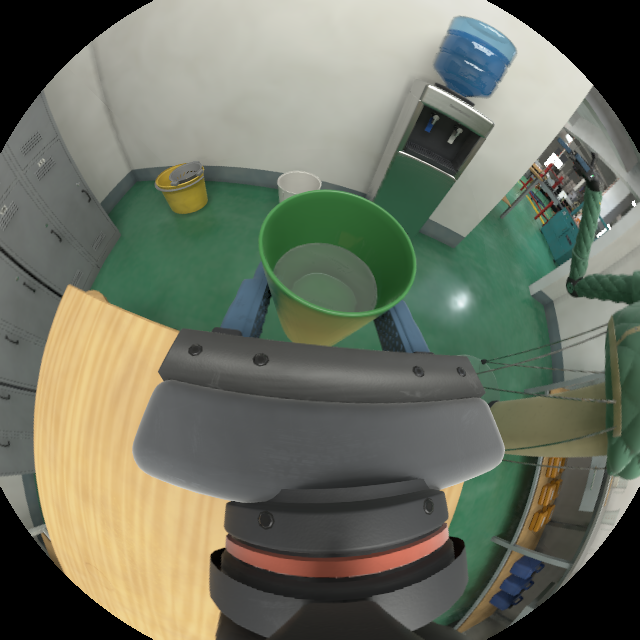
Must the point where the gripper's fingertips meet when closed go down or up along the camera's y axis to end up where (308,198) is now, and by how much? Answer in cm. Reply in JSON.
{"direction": "up", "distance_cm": 3.6}

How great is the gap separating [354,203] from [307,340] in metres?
0.088

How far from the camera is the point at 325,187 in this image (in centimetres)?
125.6

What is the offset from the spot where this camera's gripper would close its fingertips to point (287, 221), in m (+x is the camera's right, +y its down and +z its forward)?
(-0.020, -0.024, -0.042)

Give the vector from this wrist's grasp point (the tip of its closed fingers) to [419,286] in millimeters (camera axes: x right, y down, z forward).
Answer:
(605, -176, 1072)

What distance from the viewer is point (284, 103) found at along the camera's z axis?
2.393 feet

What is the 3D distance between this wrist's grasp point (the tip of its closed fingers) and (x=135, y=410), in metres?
0.251

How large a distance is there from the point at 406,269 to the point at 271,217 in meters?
0.069

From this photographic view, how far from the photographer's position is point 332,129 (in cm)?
85.7

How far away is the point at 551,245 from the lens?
2.084 m

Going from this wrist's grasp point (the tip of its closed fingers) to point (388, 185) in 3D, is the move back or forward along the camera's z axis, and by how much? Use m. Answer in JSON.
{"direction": "forward", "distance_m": 0.682}

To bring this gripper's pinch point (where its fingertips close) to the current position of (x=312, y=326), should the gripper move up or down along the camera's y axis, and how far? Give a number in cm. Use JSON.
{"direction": "down", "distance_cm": 3.2}

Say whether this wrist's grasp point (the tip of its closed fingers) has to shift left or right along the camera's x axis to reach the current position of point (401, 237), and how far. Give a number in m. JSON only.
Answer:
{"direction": "right", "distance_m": 0.040}

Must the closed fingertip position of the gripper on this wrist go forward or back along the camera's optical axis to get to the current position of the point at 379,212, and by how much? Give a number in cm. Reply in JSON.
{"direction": "back", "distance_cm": 4.4}

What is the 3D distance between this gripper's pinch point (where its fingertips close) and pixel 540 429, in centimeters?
89.0

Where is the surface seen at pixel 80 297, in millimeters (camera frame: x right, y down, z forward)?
(-380, -36, 191)

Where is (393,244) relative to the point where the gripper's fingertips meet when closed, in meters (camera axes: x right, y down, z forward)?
(0.038, -0.013, -0.040)

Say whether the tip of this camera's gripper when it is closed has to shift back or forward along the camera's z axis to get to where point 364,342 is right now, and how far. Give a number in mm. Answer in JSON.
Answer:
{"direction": "forward", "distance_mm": 894}

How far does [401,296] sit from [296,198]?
0.071 m

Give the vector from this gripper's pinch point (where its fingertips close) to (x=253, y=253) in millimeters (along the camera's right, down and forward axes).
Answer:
(-368, -337, 969)
